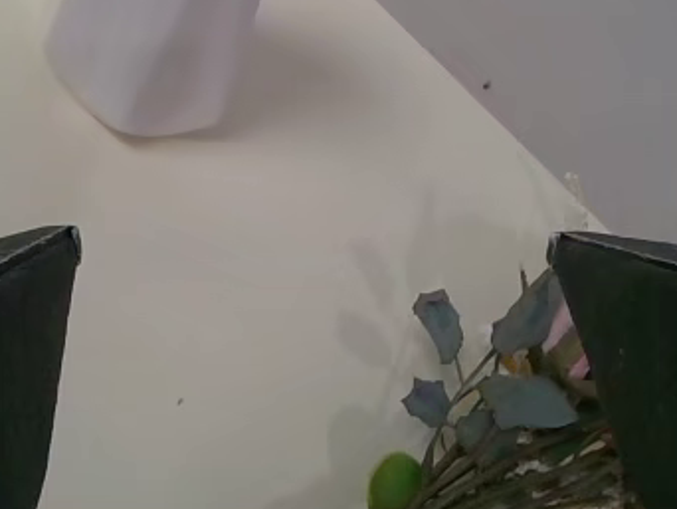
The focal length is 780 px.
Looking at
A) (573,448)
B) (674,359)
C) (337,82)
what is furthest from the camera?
(337,82)

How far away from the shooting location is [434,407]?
1.071 feet

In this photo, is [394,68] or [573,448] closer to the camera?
[573,448]

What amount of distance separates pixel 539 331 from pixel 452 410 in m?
0.052

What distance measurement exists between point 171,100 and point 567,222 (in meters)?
0.238

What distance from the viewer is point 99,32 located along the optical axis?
266 mm

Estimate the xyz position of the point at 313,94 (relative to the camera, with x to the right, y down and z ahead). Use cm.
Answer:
(-1.2, -7.9, 38.1)

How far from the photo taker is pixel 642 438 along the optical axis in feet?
0.293

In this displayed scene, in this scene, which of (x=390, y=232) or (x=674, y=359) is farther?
(x=390, y=232)

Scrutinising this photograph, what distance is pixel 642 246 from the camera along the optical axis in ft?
0.315

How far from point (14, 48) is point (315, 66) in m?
0.150

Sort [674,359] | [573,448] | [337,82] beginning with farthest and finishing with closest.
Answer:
[337,82]
[573,448]
[674,359]

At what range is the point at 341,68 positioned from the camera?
0.401m

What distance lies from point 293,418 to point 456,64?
0.243 metres

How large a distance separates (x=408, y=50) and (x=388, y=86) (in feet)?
0.118

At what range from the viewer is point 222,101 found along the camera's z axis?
12.08 inches

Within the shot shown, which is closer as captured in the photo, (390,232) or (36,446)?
(36,446)

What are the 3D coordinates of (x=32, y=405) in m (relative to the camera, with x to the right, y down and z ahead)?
(-0.033, 0.016, 0.083)

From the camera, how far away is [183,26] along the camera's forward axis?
25.7 cm

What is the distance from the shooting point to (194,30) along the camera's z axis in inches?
10.22

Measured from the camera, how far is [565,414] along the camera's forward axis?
0.937 ft

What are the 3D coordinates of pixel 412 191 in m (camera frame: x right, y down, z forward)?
(0.036, -0.031, 0.384)
